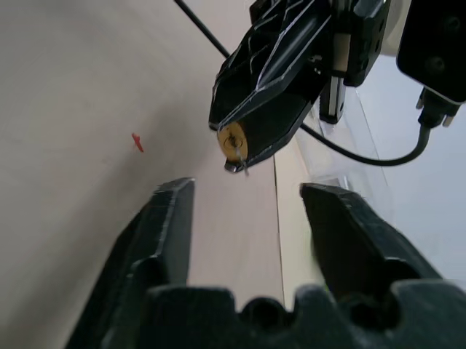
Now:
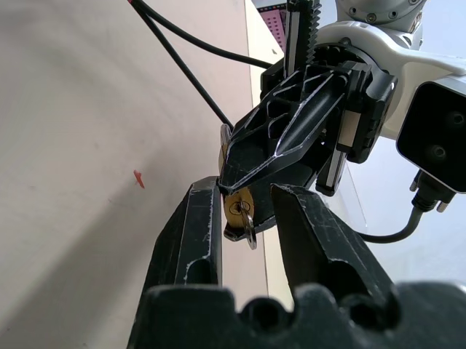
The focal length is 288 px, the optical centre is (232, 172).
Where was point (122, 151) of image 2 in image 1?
[120, 113]
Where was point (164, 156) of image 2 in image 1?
[165, 122]
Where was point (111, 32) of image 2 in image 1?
out of view
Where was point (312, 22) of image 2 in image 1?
out of view
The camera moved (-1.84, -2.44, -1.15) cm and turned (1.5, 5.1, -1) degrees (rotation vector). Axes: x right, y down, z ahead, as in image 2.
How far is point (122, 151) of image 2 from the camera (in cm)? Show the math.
In image 1: (120, 113)
Lens distortion: small
Without the rotation = (120, 113) rotated by (-1.5, -5.1, 1) degrees = (91, 116)
Parallax in y = 116 − 151 = -35 px
Pixels from centre = 116 − 172 = -56 px
Depth = (focal length × move down − pixels from centre × move ahead) / parallax = (288 × (-2.44) − (-56) × (-1.15)) / (-35) = (-702.72 − 64.4) / (-35) = -767.12 / (-35) = 21.9 cm
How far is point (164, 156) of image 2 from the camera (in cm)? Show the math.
In image 1: (165, 122)
Lens distortion: small
Without the rotation = (165, 122) rotated by (-1.5, -5.1, 1) degrees = (139, 127)
Parallax in y = 127 − 156 = -29 px
Pixels from centre = 127 − 172 = -45 px
Depth = (focal length × move down − pixels from centre × move ahead) / parallax = (288 × (-2.44) − (-45) × (-1.15)) / (-29) = (-702.72 − 51.75) / (-29) = -754.47 / (-29) = 26.0 cm
